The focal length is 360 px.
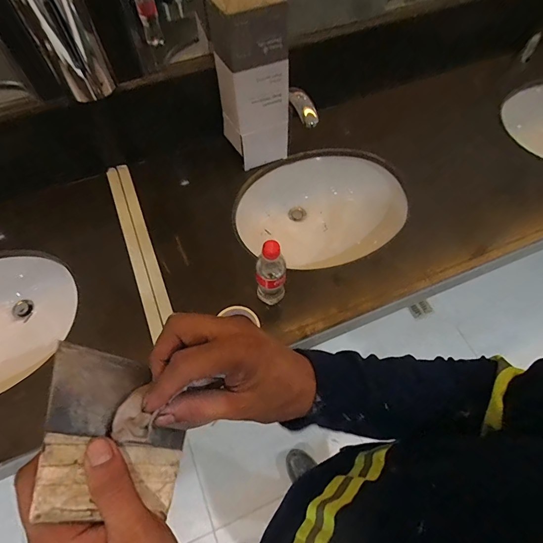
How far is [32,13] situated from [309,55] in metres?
0.77

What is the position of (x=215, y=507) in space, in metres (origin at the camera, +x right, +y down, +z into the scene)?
(-0.201, 0.844, 1.270)

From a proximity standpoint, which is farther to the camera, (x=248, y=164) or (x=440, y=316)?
(x=440, y=316)

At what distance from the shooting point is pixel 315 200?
1.06 metres

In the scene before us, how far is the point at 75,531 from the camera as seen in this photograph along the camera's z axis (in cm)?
20.0

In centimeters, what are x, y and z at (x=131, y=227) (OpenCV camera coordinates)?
(-32.8, -10.4, 83.4)

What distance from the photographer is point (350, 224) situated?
1.04 meters

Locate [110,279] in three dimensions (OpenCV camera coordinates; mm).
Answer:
(-353, 18, 778)

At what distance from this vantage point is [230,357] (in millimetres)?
244

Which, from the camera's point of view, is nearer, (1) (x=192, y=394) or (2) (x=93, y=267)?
(1) (x=192, y=394)

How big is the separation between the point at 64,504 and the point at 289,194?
3.146ft

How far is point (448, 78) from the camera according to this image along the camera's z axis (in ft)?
3.05

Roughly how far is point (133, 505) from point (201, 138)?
2.918 feet

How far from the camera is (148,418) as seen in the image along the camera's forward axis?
0.24 meters

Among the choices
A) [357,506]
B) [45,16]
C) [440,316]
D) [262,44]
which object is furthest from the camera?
[440,316]

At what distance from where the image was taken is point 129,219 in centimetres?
84.4

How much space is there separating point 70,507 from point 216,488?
4.062ft

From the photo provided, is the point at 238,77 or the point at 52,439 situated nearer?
the point at 52,439

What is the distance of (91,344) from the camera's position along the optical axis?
69.7cm

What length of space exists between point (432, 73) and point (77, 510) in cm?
122.4

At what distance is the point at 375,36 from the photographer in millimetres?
888

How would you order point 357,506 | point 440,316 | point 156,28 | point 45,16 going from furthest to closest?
point 440,316, point 156,28, point 45,16, point 357,506

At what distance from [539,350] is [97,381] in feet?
7.48
